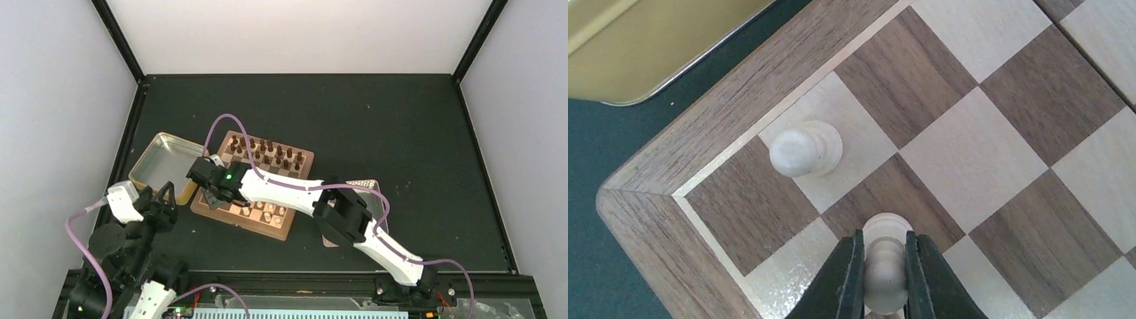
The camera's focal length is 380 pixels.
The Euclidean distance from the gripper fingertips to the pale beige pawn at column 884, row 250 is 0.4 in.
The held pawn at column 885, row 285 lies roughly 0.6 in from the fingertips.
